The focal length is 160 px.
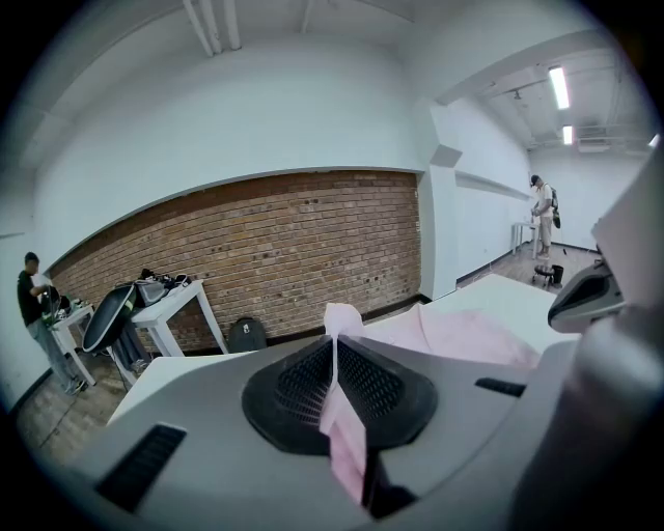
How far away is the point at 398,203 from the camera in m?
1.39

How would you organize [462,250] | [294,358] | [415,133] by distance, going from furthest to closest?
[462,250], [415,133], [294,358]

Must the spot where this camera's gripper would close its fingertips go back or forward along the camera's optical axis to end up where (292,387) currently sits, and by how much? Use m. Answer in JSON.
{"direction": "back", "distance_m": 0.051}

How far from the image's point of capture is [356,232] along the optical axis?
132.6 centimetres

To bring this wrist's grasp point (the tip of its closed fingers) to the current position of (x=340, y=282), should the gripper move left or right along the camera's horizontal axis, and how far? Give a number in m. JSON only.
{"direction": "right", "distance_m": 0.073}

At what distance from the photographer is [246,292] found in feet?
3.81

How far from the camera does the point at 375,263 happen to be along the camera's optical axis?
143.7 centimetres

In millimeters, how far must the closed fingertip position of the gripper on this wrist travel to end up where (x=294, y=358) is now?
48

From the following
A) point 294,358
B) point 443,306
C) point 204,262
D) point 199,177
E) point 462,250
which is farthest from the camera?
point 462,250

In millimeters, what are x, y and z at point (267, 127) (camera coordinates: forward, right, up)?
(855, -454, 945)

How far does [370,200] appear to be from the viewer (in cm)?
130.6

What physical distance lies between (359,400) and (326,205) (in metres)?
1.25

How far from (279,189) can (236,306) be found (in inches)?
39.59

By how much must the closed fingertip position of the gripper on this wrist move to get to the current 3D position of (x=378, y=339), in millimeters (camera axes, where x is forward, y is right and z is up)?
(200, 93, -118)

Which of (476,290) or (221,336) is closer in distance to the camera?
(476,290)

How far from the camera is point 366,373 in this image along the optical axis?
0.231 feet

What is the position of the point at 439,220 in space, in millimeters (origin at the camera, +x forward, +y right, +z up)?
(1328, 1052, 396)

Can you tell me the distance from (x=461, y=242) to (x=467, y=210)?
46.9 centimetres

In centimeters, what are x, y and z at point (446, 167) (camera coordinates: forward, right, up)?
(124.5, 117.5, 95.7)

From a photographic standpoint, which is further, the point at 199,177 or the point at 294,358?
the point at 199,177

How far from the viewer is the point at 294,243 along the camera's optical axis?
47.13 inches

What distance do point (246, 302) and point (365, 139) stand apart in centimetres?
164.7

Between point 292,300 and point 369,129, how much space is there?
1.58 meters

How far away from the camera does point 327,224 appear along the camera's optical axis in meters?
1.24

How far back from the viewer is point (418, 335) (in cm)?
29.4

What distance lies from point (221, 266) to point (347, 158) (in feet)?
4.17

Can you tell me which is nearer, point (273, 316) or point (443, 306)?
point (443, 306)
